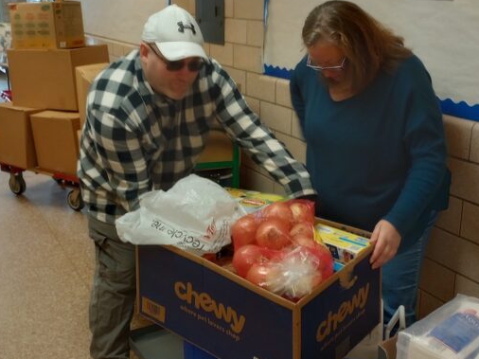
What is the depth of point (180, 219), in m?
1.376
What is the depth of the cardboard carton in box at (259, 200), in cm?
167.6
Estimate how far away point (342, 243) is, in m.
1.352
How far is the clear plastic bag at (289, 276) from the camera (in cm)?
114.8
